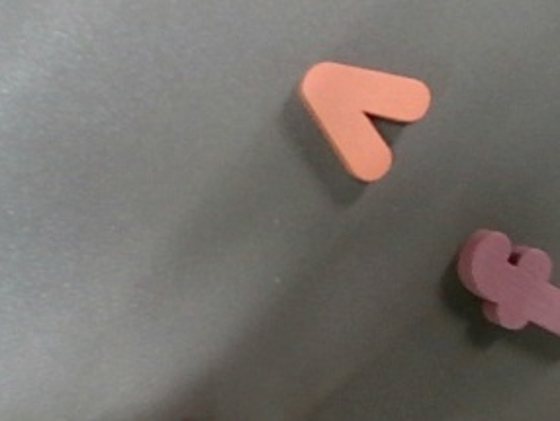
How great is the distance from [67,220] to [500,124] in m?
0.091

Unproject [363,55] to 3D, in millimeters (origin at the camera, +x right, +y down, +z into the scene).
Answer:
(17, -32, 155)

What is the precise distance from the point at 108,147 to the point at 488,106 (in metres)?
0.079

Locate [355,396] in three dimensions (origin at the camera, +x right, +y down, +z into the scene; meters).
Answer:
(0.015, 0.039, 0.159)

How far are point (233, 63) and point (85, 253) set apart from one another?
0.158ft

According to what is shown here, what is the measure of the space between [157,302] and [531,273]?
76 millimetres

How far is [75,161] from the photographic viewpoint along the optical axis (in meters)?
0.149

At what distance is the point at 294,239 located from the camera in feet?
0.511

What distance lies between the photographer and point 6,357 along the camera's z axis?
0.489ft

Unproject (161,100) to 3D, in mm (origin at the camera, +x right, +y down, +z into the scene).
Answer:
(-24, -22, 150)

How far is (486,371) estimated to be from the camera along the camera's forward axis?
163 millimetres

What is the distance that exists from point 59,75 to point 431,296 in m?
0.088

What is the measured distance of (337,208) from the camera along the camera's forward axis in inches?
6.16

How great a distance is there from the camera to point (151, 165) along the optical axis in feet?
0.494

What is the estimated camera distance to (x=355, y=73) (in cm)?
14.9

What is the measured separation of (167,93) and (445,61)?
0.189 ft

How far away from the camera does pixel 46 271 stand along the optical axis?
0.489 feet

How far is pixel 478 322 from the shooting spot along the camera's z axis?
162 millimetres
